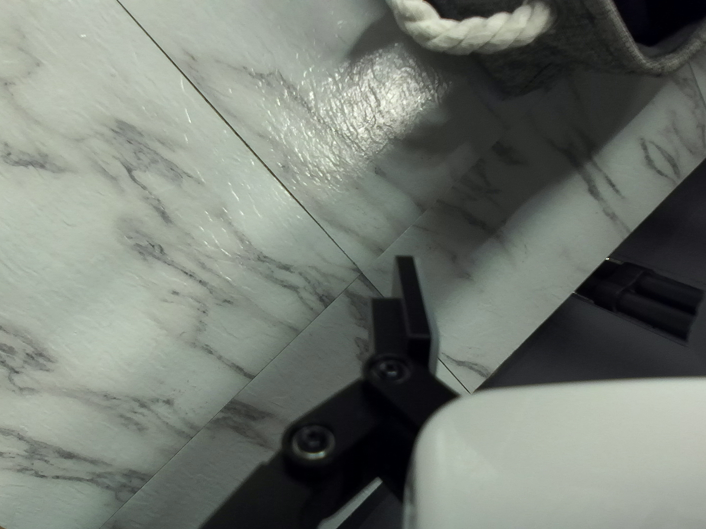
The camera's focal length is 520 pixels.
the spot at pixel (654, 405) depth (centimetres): 7.7
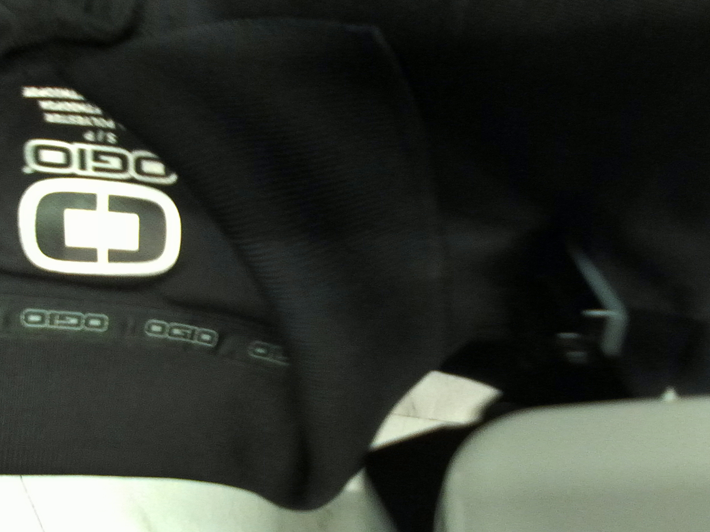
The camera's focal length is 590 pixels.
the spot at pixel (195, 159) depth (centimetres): 12.8
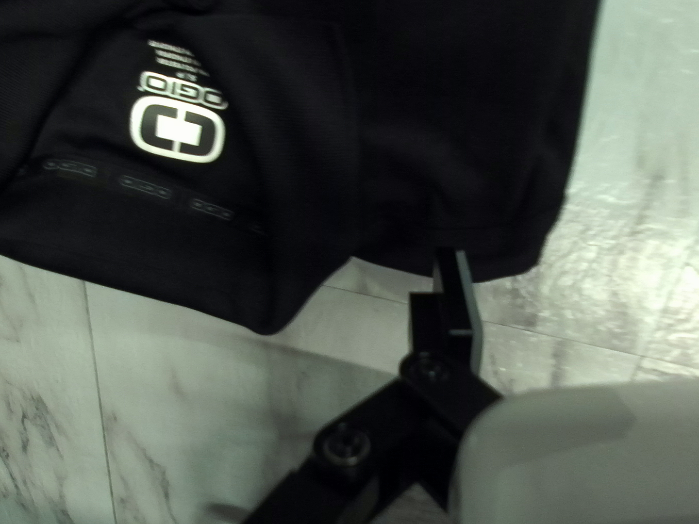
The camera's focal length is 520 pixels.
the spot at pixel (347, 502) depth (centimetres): 8.6
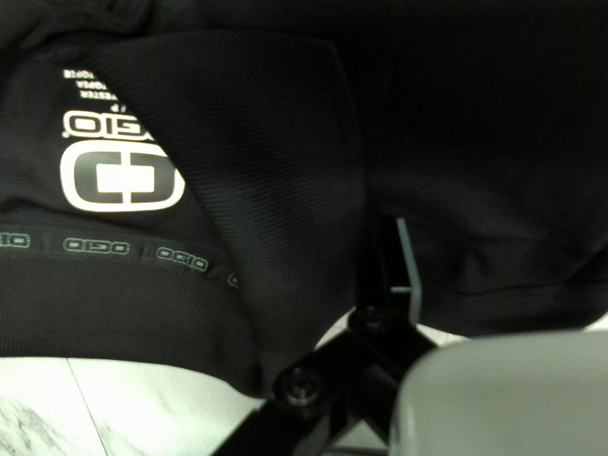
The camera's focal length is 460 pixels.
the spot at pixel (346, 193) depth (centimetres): 13.6
